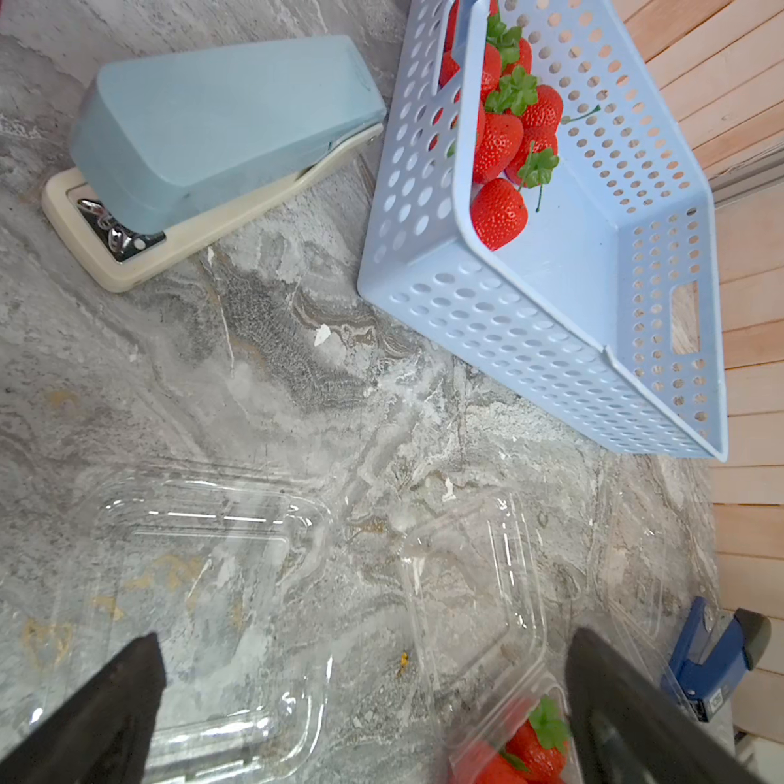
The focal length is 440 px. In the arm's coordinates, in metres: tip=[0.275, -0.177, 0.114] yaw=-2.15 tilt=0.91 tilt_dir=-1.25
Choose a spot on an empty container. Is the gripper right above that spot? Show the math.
Empty container: at (208, 515)
Spot straight below the gripper: (203, 580)
Offset right in the image ≈ 0.000 m
Offset up in the image ≈ 0.024 m
Image right, in the arm's axes = (cos(yaw), sin(yaw)) = (cos(-2.15), sin(-2.15)) = (-0.547, -0.837)
Image up, in the arm's axes = (-sin(yaw), cos(yaw)) = (0.837, -0.547)
Move = offset right * image right + offset up * image up = 0.000 * (-0.547, -0.837) + 0.024 * (0.837, -0.547) = (0.020, -0.013) m
Target = tip + move = (0.275, -0.177) + (0.020, -0.013) = (0.295, -0.190) m
Length of the move = sqrt(0.020^2 + (-0.013)^2) = 0.024 m
Lined up (within 0.02 m)? 0.024 >= 0.02, so no
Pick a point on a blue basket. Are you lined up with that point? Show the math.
Blue basket: at (526, 325)
Spot straight below the gripper: (203, 580)
Offset right in the image ≈ 0.134 m
Offset up in the image ≈ 0.110 m
Image right, in the arm's axes = (cos(yaw), sin(yaw)) = (cos(-2.15), sin(-2.15)) = (-0.547, -0.837)
Image up, in the arm's axes = (-sin(yaw), cos(yaw)) = (0.837, -0.547)
Move = offset right * image right + offset up * image up = 0.134 * (-0.547, -0.837) + 0.110 * (0.837, -0.547) = (0.019, -0.172) m
Target = tip + move = (0.275, -0.177) + (0.019, -0.172) = (0.294, -0.349) m
Length of the move = sqrt(0.019^2 + (-0.172)^2) = 0.173 m
Lined up (within 0.02 m)? 0.173 >= 0.02, so no
